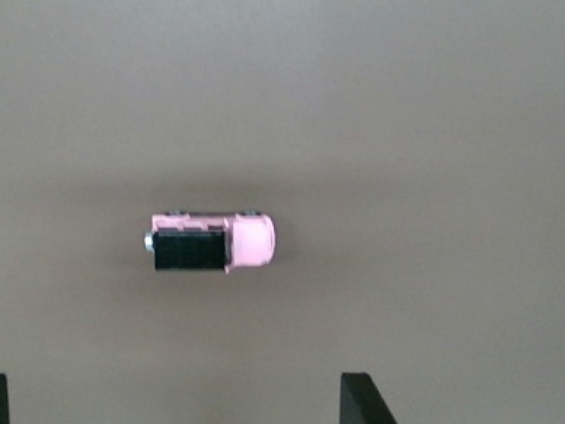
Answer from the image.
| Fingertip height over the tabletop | 430 mm. |
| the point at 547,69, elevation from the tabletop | 0 mm. |
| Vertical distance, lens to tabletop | 577 mm. |
